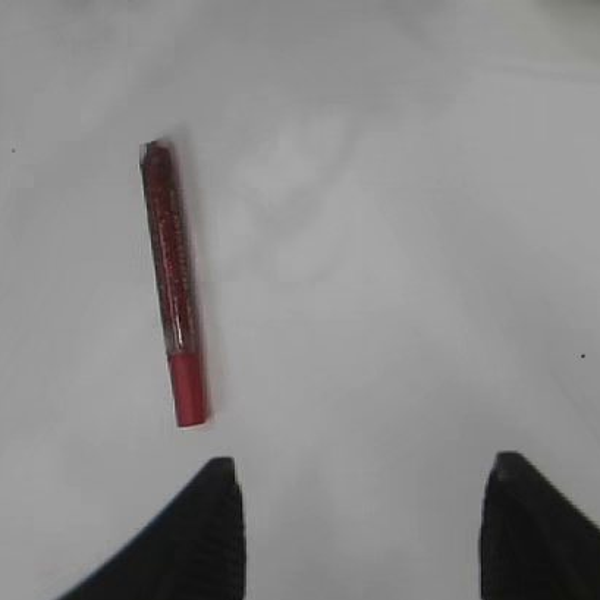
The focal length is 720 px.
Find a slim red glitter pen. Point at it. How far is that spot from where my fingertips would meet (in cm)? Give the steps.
Where the fingertips would meet: at (358, 474), depth ≈ 12.1 cm
Slim red glitter pen: at (159, 165), depth ≈ 32.2 cm
Forward = object depth - fingertip depth = 32.2 - 12.1 = 20.1 cm
Right of the fingertips ≈ -9.1 cm
Down from the fingertips ≈ -9.6 cm
Total distance = √(forward² + right² + down²) = √(20.1² + (-9.1)² + (-9.6)²) = 24.1 cm
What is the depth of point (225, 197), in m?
0.329
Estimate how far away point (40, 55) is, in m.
0.349
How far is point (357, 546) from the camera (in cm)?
31.6
